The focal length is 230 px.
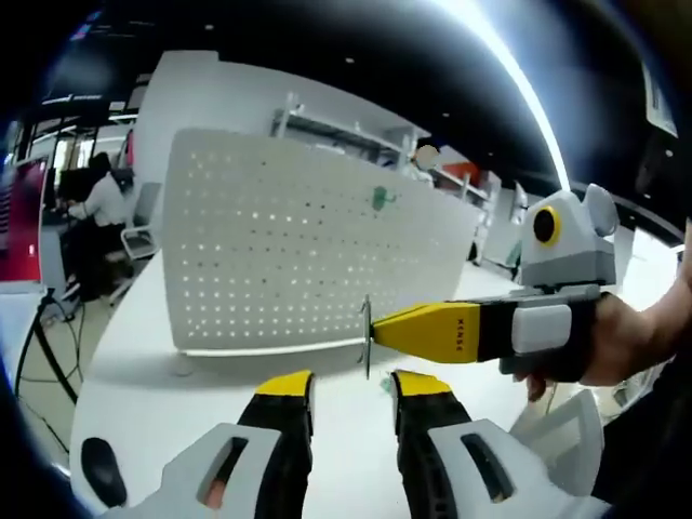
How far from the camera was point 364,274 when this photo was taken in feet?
1.459

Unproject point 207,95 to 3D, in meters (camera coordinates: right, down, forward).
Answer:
(-1.612, -1.909, 1.685)

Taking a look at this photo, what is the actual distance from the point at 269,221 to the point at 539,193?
611.2 centimetres

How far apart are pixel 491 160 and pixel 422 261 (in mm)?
4801

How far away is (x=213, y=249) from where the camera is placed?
0.960ft

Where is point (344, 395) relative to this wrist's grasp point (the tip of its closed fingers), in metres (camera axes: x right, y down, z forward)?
(-0.006, 0.171, 0.222)

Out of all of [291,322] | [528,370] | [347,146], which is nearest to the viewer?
[528,370]

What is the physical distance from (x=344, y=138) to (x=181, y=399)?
289.6 cm

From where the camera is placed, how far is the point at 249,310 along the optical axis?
13.93 inches

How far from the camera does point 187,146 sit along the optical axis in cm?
22.1

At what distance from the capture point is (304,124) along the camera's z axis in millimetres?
2135

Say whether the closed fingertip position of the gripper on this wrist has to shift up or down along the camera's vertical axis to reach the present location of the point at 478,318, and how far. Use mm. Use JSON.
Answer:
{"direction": "up", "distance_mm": 27}

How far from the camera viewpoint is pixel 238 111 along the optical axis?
1.988m

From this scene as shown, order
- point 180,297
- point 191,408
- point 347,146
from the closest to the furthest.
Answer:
point 191,408 < point 180,297 < point 347,146

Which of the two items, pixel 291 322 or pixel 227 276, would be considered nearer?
pixel 227 276

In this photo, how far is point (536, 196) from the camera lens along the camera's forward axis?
4.073 metres

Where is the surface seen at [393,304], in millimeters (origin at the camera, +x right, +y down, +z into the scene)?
(100, 92, 520)

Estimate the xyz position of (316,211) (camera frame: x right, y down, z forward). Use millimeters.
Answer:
(-52, -83, 352)

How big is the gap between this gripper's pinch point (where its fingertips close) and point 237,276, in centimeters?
26.5

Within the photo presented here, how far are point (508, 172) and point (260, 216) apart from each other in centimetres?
563.0

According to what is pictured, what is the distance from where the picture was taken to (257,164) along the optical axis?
282 mm

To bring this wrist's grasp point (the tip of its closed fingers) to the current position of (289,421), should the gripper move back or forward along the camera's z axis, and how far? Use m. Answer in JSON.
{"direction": "back", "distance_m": 0.058}

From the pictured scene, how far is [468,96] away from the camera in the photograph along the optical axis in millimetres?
2099

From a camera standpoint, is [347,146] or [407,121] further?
[407,121]

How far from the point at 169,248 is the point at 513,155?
497.1 centimetres

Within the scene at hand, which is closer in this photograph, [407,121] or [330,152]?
[330,152]

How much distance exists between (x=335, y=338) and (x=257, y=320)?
177mm
